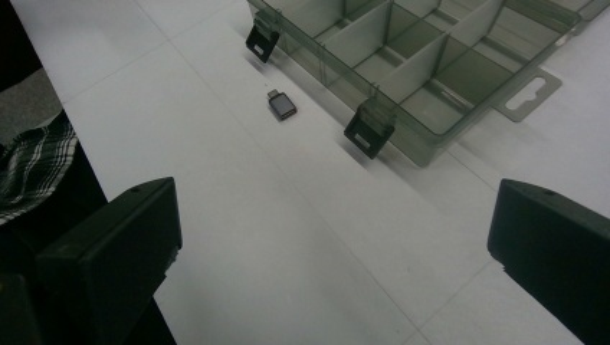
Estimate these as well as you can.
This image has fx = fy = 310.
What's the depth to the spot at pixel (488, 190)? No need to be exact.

About 191mm.

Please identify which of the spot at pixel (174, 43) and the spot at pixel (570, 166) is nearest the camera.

The spot at pixel (570, 166).

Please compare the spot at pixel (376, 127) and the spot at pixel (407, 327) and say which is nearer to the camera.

The spot at pixel (407, 327).

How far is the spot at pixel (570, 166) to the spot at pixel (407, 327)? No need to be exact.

About 142mm.

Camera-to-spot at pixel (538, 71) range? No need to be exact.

About 182mm.

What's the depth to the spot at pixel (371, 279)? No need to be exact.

About 177mm.

